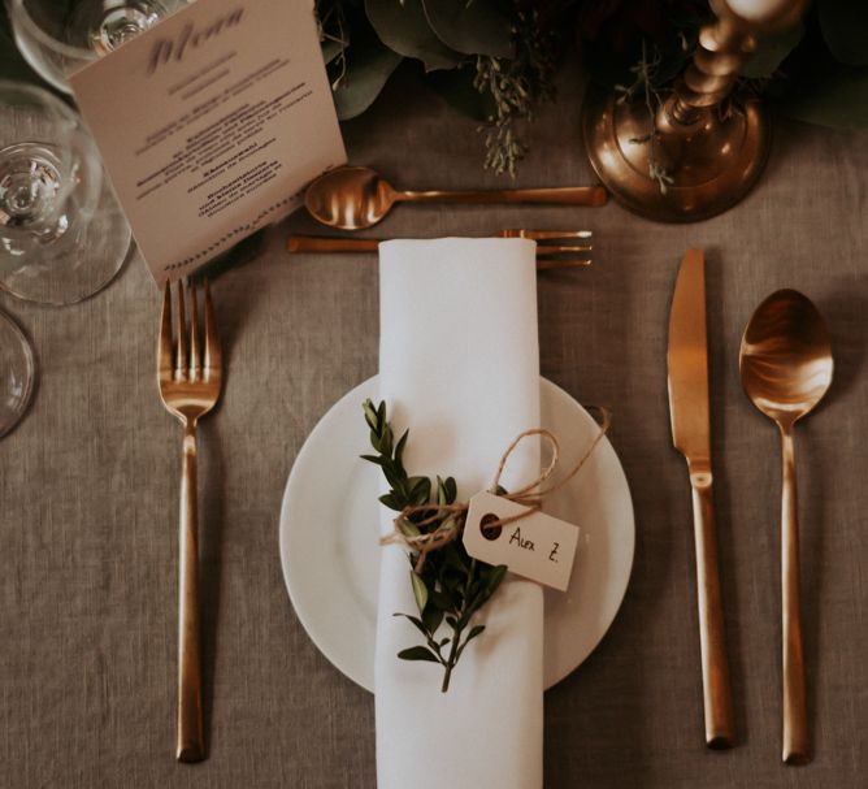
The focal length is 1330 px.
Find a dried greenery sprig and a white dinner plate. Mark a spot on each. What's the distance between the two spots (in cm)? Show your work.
Dried greenery sprig: pixel (443, 566), depth ≈ 55.9 cm
White dinner plate: pixel (354, 533), depth ≈ 59.5 cm
Gap across the image ≈ 4.1 cm
Depth gap = 59.5 - 55.9 = 3.6 cm
Total distance = √(gap across the image² + depth gap²) = √(4.1² + 3.6²) = 5.5 cm
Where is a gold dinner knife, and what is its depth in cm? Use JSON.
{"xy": [699, 480], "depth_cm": 61.1}
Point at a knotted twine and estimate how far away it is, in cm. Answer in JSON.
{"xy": [460, 508], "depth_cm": 55.8}
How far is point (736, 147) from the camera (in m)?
0.643
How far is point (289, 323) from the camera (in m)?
0.635
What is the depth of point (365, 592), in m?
0.590
